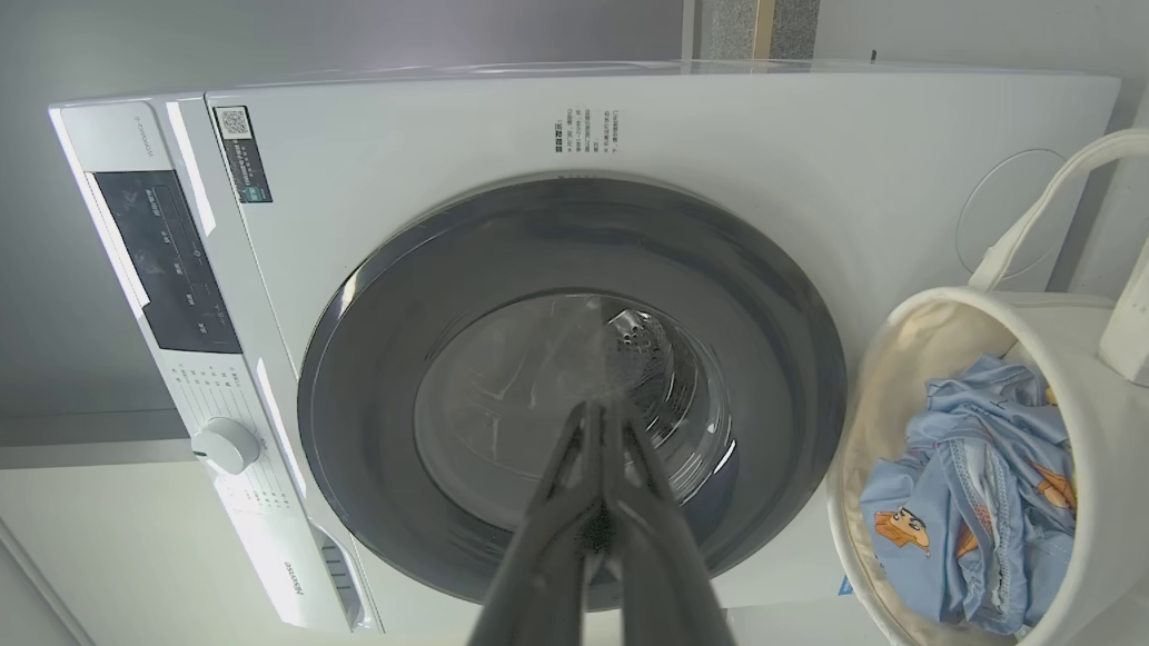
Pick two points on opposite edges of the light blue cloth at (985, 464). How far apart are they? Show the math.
True size ≈ 21.1 cm
Opposite edges: (934, 619), (1019, 365)
Apparent size = sqrt((1019 - 934)^2 + (619 - 365)^2) = 268 px
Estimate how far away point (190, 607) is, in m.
1.669
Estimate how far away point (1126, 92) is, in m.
0.433
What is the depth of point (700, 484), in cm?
57.0
